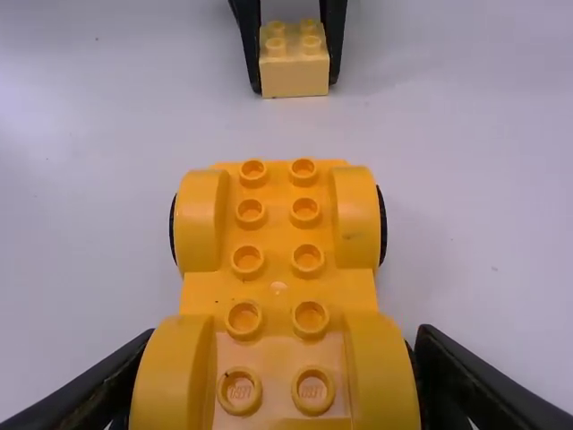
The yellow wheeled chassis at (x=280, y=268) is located 22 mm from the end effector's fingertips.
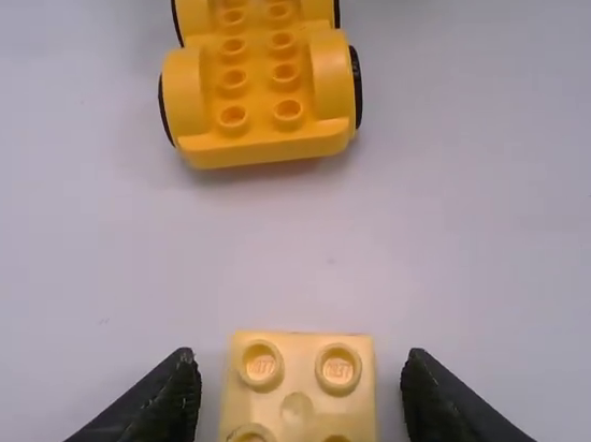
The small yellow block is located 11 mm from the end effector's fingertips.
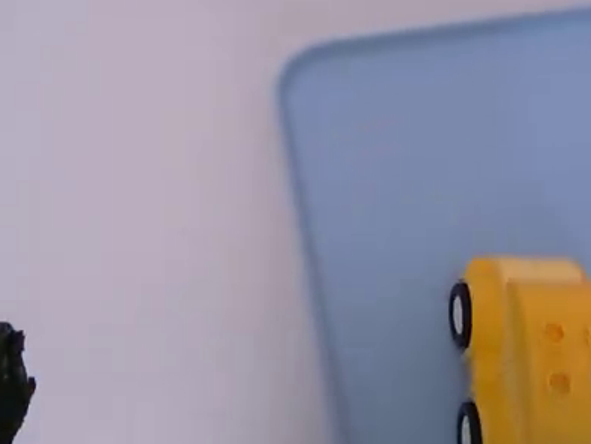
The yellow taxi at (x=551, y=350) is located 142 mm from the end effector's fingertips.
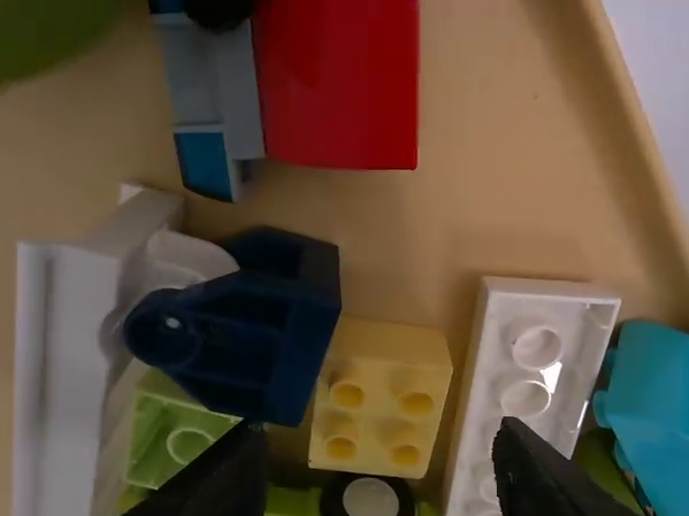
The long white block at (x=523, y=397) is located 49 mm from the end effector's fingertips.
